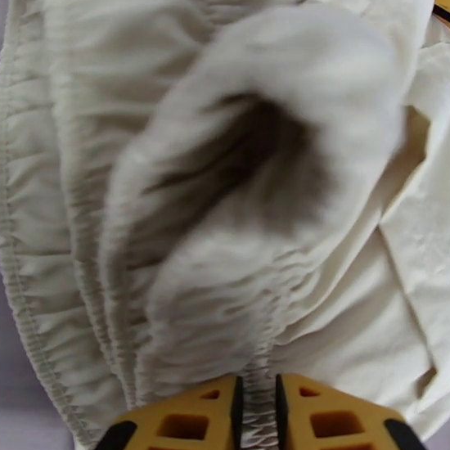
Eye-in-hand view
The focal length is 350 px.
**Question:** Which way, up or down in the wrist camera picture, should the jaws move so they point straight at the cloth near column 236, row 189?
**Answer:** up

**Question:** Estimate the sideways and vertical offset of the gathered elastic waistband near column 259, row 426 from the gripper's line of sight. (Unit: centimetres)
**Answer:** right 0.2, then down 1.0

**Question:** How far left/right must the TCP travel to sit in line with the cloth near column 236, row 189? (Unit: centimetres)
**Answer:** left 0.5

